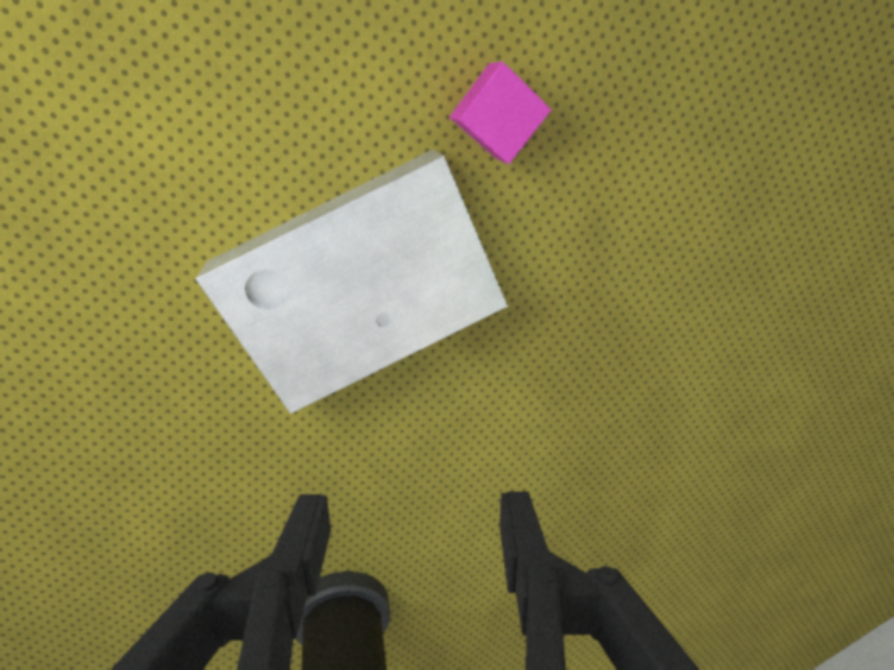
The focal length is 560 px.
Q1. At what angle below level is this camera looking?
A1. 64 degrees

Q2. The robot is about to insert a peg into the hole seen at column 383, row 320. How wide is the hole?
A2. 1.1 cm

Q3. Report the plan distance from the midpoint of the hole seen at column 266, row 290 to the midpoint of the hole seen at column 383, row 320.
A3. 7.9 cm

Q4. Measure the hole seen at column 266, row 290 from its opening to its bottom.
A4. 0.8 cm

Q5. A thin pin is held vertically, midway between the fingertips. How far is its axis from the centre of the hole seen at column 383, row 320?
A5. 3.4 cm

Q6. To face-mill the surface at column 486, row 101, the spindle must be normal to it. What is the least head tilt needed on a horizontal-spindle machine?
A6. 89 degrees

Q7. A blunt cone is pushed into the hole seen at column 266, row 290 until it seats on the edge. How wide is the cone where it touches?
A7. 2.7 cm

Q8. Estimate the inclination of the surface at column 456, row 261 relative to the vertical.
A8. 90 degrees

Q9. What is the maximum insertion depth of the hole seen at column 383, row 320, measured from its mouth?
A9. 0.4 cm

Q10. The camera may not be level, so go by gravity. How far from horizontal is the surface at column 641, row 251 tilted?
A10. 0 degrees

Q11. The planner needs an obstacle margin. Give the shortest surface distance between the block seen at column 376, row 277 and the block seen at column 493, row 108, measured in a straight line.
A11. 2.3 cm

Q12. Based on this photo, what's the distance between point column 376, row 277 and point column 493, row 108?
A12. 13.0 cm

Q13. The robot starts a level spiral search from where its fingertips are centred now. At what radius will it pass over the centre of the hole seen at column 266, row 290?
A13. 6.3 cm

